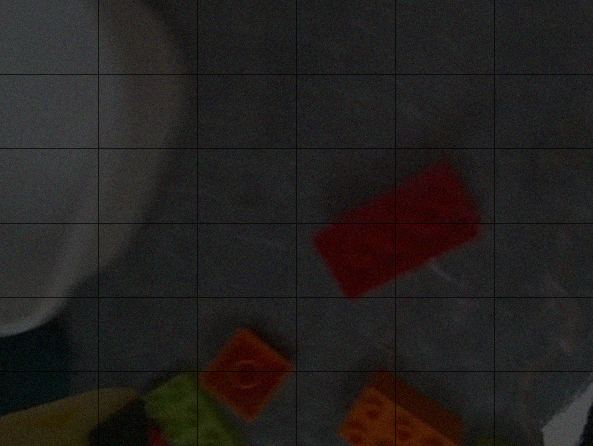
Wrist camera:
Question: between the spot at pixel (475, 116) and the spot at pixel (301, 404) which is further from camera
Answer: The spot at pixel (301, 404), by depth.

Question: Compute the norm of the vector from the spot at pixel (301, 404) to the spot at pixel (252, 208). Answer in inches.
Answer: 4.0 inches

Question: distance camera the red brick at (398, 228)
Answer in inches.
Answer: Roughly 9.4 inches.

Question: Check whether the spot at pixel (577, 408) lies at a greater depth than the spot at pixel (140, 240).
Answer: No

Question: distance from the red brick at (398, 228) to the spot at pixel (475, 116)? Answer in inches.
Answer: It's about 2.2 inches.

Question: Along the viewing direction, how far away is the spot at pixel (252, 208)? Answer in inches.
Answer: Approximately 11.2 inches.

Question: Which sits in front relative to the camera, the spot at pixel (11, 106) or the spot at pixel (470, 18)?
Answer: The nearer one is the spot at pixel (470, 18).

